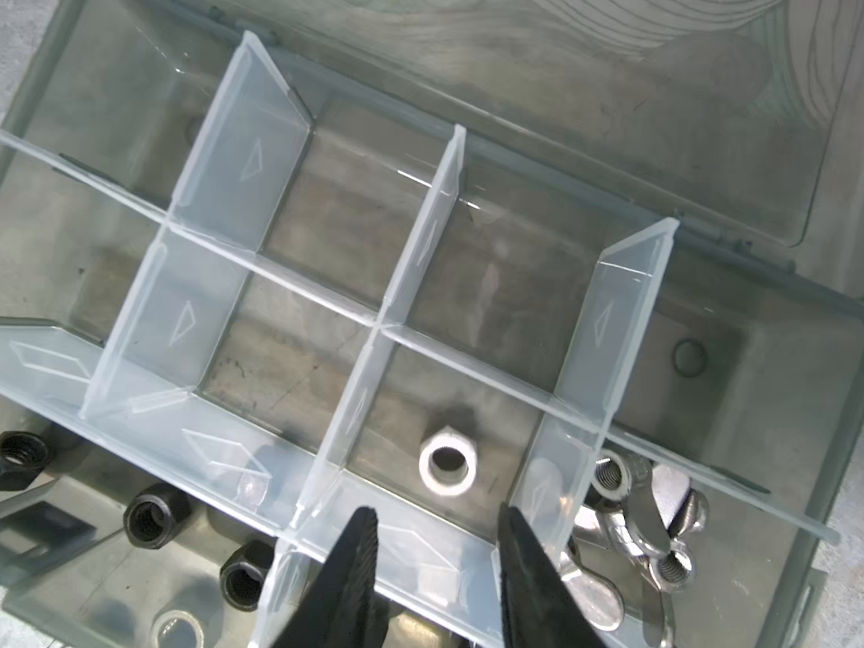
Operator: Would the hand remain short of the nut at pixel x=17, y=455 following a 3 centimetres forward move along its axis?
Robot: Yep.
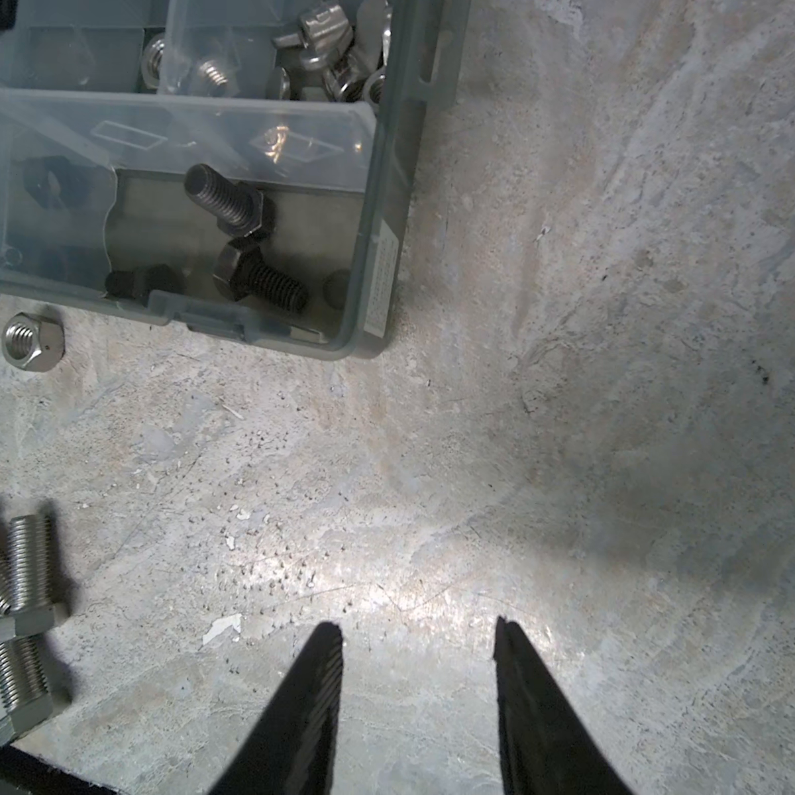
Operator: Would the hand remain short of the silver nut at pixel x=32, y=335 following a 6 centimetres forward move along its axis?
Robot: Yep.
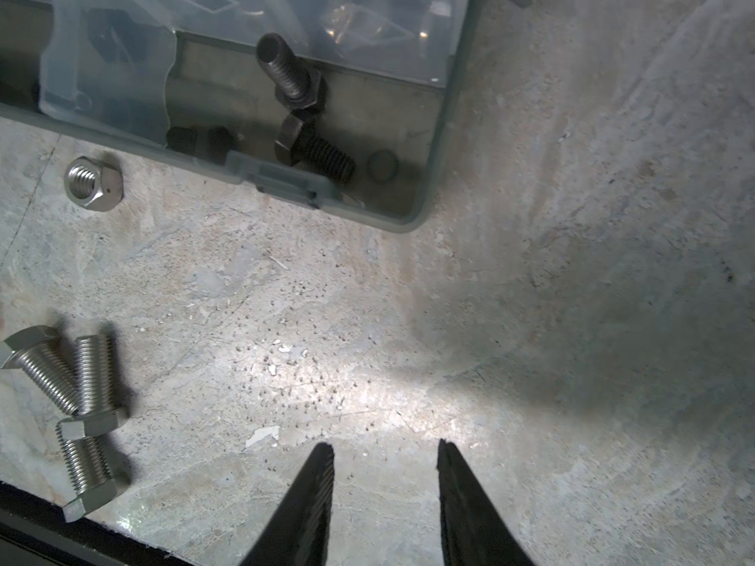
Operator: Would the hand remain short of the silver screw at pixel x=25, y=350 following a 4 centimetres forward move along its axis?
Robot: Yep.
